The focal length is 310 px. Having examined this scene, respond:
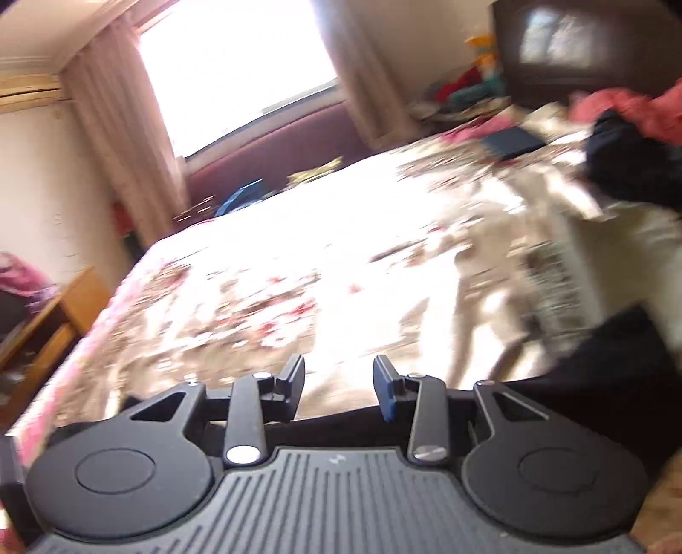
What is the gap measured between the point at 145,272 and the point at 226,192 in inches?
47.71

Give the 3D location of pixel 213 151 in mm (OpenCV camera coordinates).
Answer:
(-953, -1055, 2203)

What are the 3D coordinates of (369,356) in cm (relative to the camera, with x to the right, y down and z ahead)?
(3.8, 7.8, 35.0)

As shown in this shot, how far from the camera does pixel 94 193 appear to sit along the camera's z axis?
6.530 feet

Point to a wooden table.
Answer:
(46,320)

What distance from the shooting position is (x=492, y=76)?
1305 mm

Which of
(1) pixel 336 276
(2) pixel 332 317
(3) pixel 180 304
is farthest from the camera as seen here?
(3) pixel 180 304

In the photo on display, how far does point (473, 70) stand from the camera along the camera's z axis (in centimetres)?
144.8

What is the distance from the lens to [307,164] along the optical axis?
83.77 inches

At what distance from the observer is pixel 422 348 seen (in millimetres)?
329

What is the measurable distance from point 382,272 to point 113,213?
269.9 centimetres

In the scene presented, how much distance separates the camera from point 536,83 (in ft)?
3.048

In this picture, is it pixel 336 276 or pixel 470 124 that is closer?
pixel 336 276

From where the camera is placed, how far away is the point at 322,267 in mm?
565

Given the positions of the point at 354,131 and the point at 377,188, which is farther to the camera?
the point at 354,131

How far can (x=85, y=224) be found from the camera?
1862mm

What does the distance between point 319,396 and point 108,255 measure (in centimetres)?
254.5

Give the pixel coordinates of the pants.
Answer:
(597, 383)

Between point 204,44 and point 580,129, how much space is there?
2.688 meters
